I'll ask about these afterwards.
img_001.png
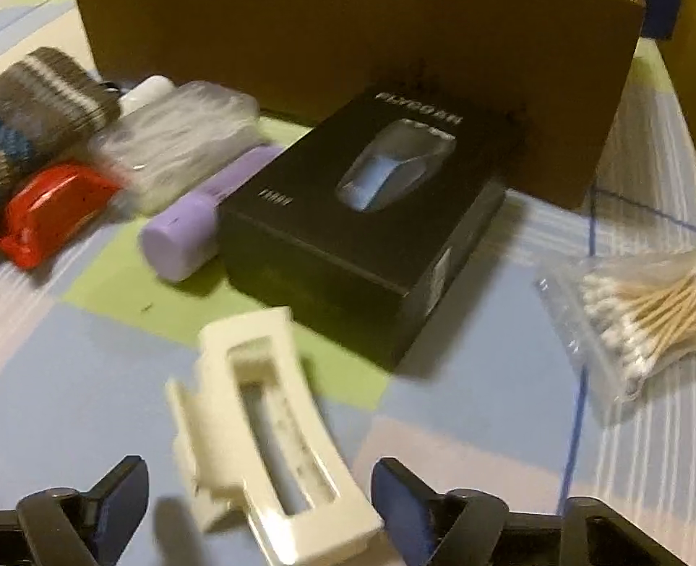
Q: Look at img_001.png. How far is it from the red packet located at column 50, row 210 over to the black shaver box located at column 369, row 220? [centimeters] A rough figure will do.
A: around 15 centimetres
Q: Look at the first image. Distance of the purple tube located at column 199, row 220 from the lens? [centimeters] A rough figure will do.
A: around 22 centimetres
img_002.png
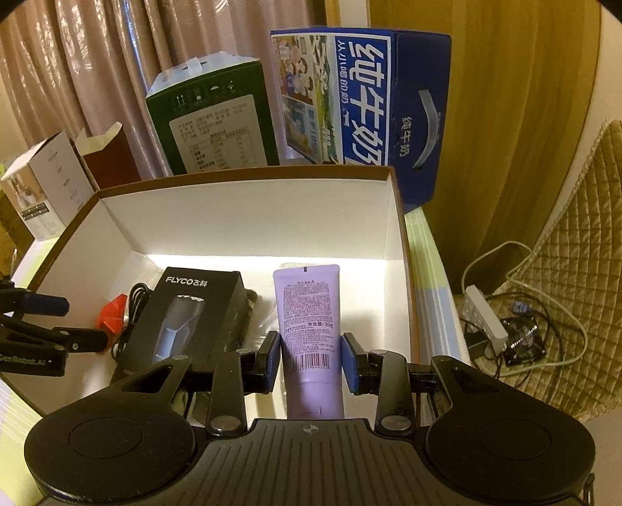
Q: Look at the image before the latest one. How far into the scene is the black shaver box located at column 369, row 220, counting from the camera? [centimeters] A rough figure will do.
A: around 19 centimetres
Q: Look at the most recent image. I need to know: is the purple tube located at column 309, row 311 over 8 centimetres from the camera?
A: yes
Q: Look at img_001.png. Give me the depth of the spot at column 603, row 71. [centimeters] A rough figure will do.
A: around 21 centimetres
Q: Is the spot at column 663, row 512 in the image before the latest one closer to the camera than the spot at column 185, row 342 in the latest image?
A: yes
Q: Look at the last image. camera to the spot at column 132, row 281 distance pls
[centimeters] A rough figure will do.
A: around 33 centimetres
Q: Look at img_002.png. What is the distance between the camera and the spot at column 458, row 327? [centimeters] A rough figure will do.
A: around 25 centimetres
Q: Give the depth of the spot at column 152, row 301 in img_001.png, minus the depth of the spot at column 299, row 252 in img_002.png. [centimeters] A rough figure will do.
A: -10 centimetres
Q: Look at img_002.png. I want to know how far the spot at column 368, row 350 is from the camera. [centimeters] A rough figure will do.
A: around 25 centimetres
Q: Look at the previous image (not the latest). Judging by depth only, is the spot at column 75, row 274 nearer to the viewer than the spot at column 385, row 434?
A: no
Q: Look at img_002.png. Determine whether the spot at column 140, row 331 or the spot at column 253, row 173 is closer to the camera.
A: the spot at column 140, row 331
